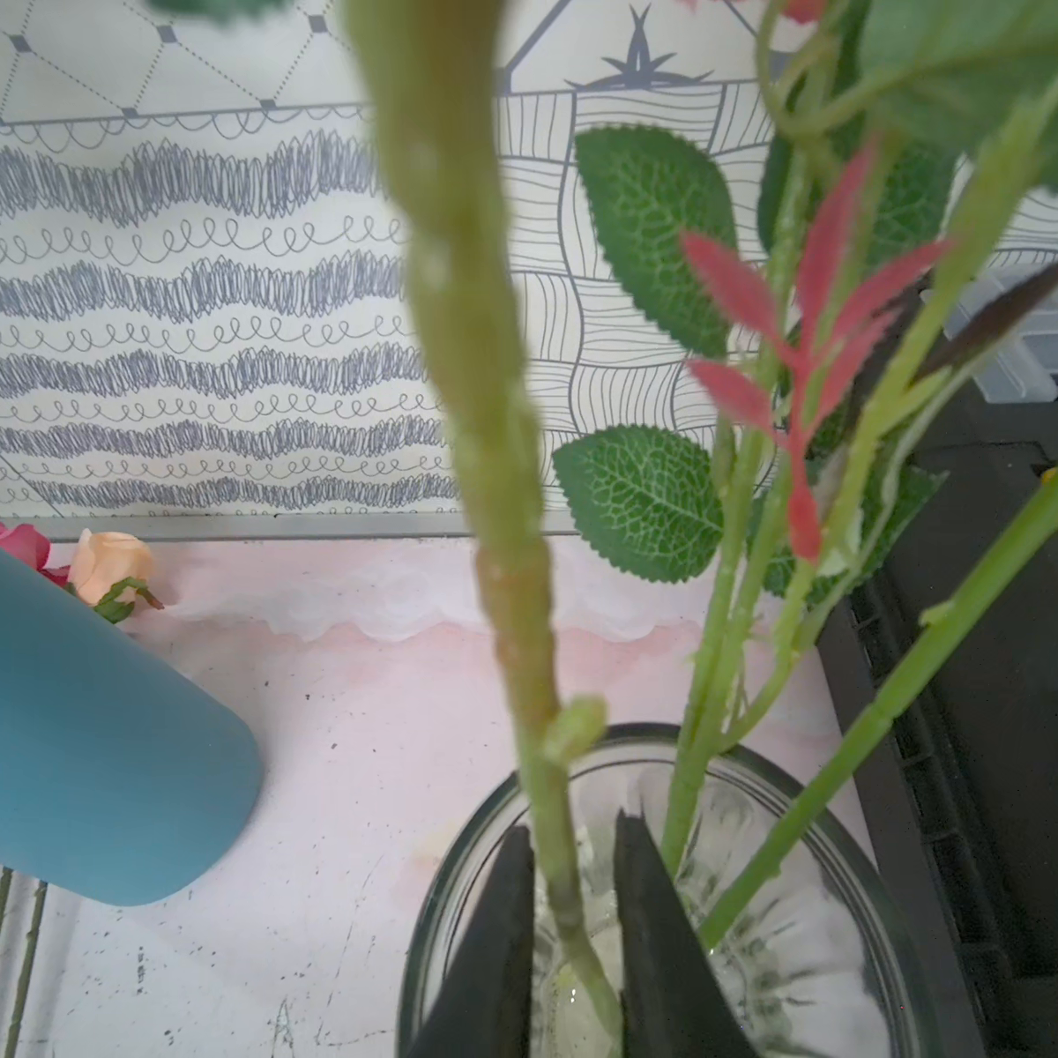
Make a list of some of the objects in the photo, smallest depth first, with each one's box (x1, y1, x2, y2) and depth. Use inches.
1. clear glass vase: [398, 724, 936, 1058], 4.8 in
2. peach flower: [70, 530, 155, 606], 15.4 in

